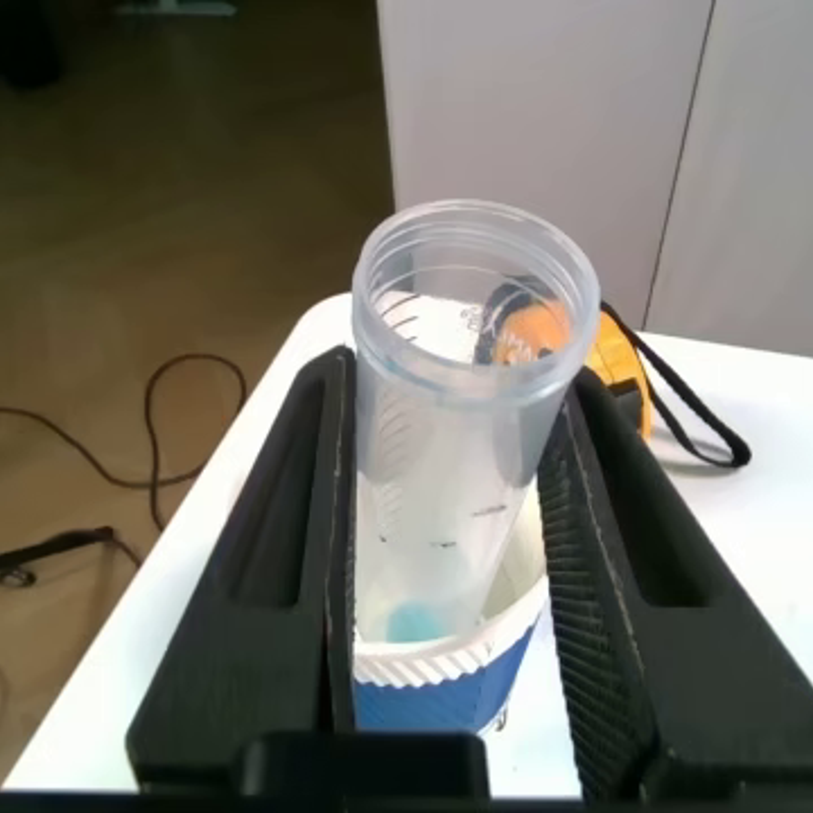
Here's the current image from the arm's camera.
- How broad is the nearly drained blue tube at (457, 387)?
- Something like 1.1 inches.
